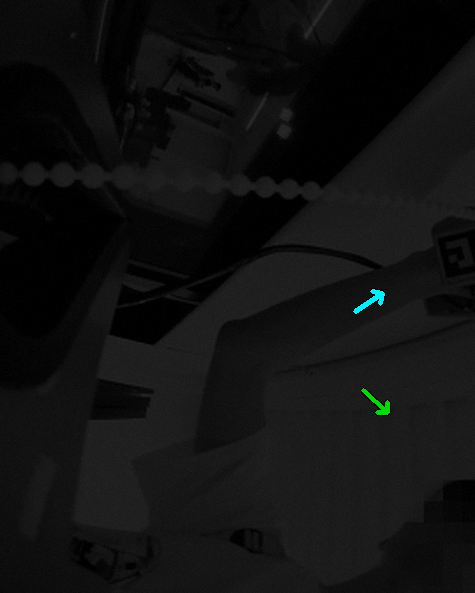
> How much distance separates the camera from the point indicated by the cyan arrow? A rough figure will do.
0.3 metres
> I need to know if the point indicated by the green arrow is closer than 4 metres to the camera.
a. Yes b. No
a
